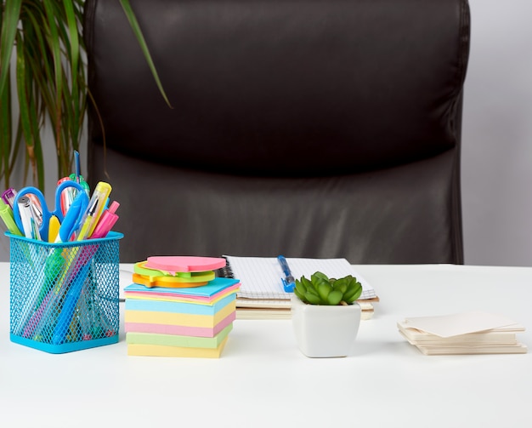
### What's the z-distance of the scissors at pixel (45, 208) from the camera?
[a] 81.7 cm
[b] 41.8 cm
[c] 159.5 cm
[a]

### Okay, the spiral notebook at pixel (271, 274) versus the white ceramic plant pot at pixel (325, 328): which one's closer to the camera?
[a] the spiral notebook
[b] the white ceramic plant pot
[b]

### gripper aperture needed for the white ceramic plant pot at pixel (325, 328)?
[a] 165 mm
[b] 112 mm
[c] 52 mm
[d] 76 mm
[c]

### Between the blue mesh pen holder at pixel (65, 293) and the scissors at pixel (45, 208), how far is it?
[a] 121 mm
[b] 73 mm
[b]

